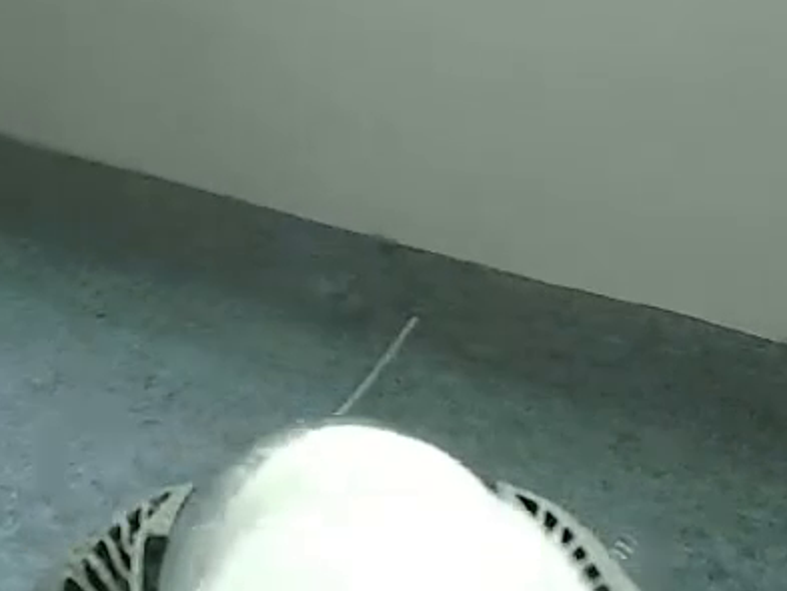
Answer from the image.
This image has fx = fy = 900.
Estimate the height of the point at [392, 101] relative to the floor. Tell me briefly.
Relative to the floor, the height of the point at [392, 101] is 3.1 inches.
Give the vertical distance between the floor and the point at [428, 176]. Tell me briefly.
The point at [428, 176] is 1.5 inches above the floor.
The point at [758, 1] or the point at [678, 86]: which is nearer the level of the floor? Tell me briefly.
The one that's lower is the point at [678, 86].
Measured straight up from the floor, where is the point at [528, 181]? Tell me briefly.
Relative to the floor, the height of the point at [528, 181] is 1.9 inches.
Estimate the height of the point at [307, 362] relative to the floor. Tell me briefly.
Measured up from the floor, the point at [307, 362] is at 0.0 inches.
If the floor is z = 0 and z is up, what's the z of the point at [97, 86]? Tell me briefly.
The point at [97, 86] is 1.8 inches above the floor.
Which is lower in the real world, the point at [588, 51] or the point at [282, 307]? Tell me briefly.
The one that's lower is the point at [282, 307].
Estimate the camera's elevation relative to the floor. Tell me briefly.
The camera is 11.2 inches above the floor.
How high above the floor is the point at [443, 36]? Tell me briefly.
The point at [443, 36] is 4.7 inches above the floor.
